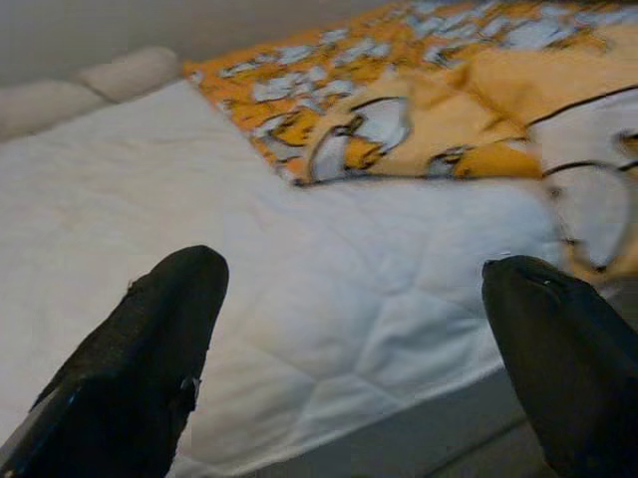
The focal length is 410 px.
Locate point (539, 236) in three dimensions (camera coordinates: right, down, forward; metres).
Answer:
(0.247, -0.002, 0.457)

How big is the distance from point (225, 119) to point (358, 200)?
19.23 inches

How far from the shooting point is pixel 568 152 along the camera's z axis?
45.5 centimetres

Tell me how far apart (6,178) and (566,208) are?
1061 mm

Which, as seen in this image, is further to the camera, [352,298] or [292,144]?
[292,144]

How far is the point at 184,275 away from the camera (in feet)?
0.269

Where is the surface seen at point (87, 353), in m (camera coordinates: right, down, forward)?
(-0.036, 0.017, 0.061)

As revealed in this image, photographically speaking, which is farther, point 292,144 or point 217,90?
point 217,90

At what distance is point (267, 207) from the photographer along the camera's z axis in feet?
1.849

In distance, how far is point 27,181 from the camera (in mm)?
846

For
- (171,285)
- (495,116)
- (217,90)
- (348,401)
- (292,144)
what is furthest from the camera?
(217,90)

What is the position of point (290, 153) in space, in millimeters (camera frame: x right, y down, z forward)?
(-51, -137, 655)

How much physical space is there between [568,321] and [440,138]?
517 millimetres

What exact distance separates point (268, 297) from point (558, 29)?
2.906ft

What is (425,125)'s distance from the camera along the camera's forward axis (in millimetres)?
581

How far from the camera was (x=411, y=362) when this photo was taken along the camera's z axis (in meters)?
0.421

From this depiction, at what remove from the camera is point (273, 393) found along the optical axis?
391mm

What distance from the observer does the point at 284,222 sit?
529 millimetres

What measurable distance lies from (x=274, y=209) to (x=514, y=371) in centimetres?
48.7

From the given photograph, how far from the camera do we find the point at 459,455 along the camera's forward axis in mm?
559

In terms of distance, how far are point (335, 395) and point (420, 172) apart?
0.299m

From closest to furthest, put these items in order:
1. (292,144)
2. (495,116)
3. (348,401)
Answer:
1. (348,401)
2. (495,116)
3. (292,144)

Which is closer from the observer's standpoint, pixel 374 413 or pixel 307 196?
pixel 374 413
